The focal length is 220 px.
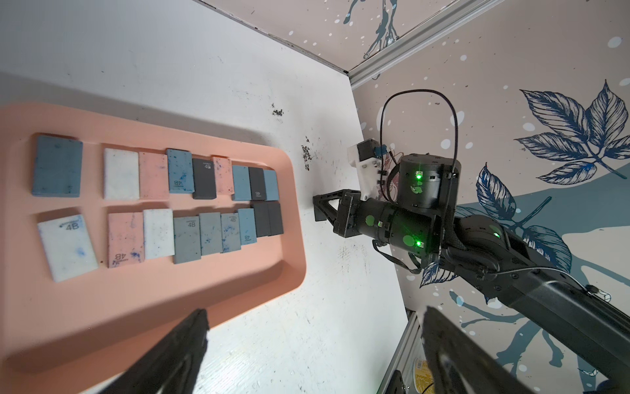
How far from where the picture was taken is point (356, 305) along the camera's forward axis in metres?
0.470

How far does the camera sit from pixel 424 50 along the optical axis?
0.590 metres

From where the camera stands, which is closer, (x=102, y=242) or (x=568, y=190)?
(x=102, y=242)

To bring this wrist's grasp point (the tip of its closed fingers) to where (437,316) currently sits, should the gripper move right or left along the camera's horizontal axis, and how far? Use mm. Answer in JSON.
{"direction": "right", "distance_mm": 48}

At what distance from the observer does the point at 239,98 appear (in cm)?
33.8

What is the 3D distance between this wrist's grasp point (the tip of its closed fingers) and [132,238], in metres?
0.198

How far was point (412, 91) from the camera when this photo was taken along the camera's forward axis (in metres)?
0.616

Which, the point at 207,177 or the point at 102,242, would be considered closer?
the point at 102,242

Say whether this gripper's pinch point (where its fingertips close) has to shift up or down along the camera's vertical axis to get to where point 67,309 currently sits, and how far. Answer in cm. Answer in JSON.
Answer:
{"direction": "down", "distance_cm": 3.5}

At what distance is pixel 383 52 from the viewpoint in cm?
63.1

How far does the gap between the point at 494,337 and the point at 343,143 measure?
617 mm

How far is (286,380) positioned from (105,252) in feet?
0.881

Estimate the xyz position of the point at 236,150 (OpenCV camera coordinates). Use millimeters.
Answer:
(-101, -51, 289)

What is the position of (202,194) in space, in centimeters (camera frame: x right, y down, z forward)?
(-12.9, 0.2, 25.6)

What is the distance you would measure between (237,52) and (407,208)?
33.9cm

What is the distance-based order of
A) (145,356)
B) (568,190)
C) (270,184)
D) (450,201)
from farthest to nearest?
(568,190), (270,184), (450,201), (145,356)

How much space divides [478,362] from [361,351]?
18.52 inches

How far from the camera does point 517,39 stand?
471 millimetres

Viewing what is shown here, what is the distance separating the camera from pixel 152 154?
22.7 centimetres

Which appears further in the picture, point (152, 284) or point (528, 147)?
point (528, 147)

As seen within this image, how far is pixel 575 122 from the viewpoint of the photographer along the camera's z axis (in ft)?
1.406

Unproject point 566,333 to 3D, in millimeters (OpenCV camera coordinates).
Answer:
(262, 137, 229)

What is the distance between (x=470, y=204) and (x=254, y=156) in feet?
1.781

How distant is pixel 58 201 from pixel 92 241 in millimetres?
38

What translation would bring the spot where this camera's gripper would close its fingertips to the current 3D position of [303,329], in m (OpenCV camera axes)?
(-0.016, 0.152, 0.254)

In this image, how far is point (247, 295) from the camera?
0.283m

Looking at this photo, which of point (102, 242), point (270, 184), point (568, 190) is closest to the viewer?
point (102, 242)
